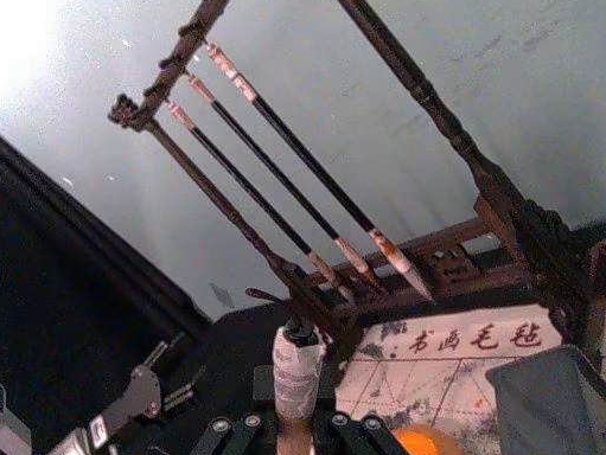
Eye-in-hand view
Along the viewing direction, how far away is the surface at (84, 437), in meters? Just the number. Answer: 0.479
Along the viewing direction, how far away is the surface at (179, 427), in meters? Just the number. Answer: 0.726
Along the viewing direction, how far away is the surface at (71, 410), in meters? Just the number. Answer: 0.920
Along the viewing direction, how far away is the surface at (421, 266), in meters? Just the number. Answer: 0.388
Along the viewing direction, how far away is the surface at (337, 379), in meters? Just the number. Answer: 0.498
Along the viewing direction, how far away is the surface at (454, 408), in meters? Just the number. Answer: 0.361
